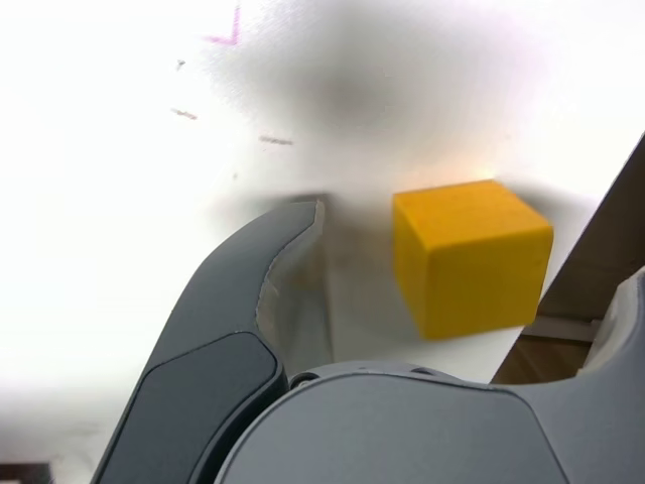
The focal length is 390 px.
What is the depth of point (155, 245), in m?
0.150
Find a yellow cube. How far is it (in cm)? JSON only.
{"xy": [474, 246], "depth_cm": 11.9}
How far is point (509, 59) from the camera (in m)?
0.128
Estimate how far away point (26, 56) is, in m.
0.114
